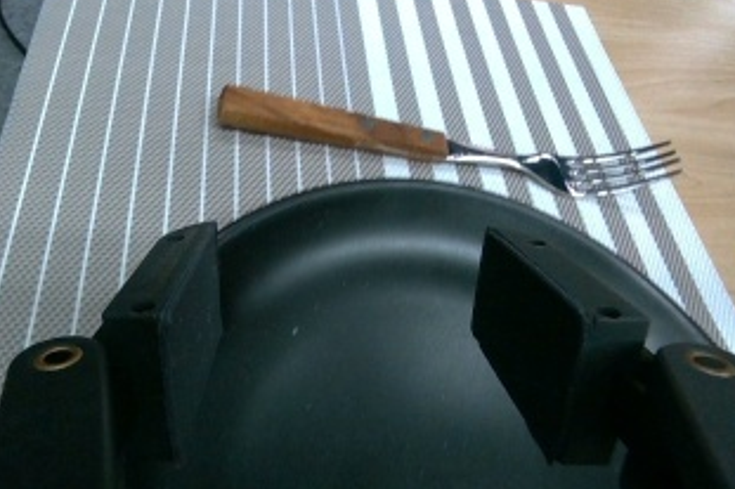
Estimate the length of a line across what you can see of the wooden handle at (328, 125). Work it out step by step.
Real size ≈ 9.8 cm
Endpoints: (221, 104), (448, 149)
Size in pixels = √((448 − 221)² + (149 − 104)²) = 231 px
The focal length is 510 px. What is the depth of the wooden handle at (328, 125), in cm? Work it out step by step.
Distance = focal length × real size ÷ size in pixels = 510 × 9.8 ÷ 231 = 21.6 cm
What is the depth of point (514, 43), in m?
0.283
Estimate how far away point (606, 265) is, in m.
0.184
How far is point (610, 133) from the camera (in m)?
0.260
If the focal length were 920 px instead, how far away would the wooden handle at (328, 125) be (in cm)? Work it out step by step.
Distance = focal length × real size ÷ size in pixels = 920 × 9.8 ÷ 231 = 39.0 cm
